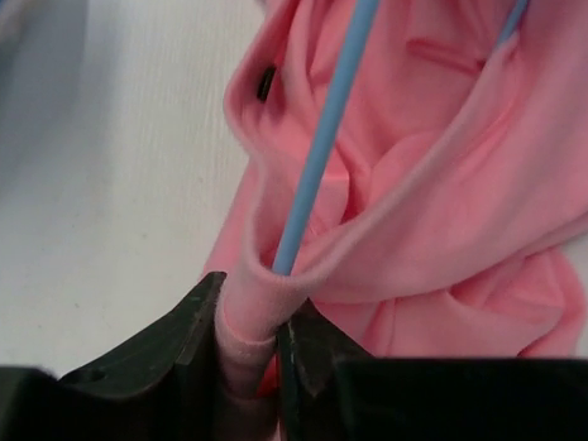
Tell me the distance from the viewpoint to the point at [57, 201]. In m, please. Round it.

Roughly 0.28 m from the viewpoint.

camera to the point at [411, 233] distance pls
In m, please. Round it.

Around 0.17 m.

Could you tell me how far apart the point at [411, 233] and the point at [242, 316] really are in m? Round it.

Close to 0.09 m.

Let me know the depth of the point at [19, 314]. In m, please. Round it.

Looks like 0.28 m.

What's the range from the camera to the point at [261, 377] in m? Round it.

I'd say 0.11 m.

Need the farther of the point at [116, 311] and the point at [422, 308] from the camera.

It's the point at [116, 311].

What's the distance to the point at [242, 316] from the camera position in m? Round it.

0.10 m, roughly.

